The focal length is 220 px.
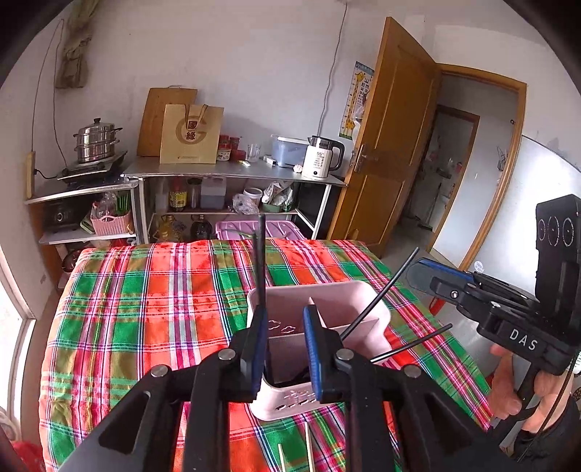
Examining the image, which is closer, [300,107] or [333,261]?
[333,261]

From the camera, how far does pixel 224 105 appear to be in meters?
1.130

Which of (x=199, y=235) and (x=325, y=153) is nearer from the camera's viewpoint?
(x=325, y=153)

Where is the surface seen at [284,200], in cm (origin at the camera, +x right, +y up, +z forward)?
(-2.6, 37.3, 152.4)

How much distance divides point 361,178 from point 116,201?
1421 millimetres

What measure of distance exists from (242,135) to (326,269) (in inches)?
46.67

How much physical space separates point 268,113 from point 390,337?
1.451 m

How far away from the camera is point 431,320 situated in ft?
1.388

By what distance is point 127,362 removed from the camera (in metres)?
0.220

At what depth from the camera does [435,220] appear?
334.0 cm

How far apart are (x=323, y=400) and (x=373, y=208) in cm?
167.8

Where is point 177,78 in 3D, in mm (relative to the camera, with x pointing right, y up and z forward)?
(-668, 1053, 902)

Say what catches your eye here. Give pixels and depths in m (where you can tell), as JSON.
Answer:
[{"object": "black chopstick", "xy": [261, 254]}, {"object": "tablecloth", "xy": [145, 320], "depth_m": 0.291}, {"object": "steamer pot", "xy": [96, 140]}, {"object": "pink utensil holder", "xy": [338, 301], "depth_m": 0.265}]

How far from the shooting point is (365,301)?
0.261 metres

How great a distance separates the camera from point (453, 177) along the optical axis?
113.04 inches

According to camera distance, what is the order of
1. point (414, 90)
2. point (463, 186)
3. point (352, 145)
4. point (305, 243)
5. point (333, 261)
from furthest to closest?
1. point (463, 186)
2. point (352, 145)
3. point (414, 90)
4. point (305, 243)
5. point (333, 261)

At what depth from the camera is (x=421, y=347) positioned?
1.162 ft

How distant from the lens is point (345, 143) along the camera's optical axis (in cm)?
160.3
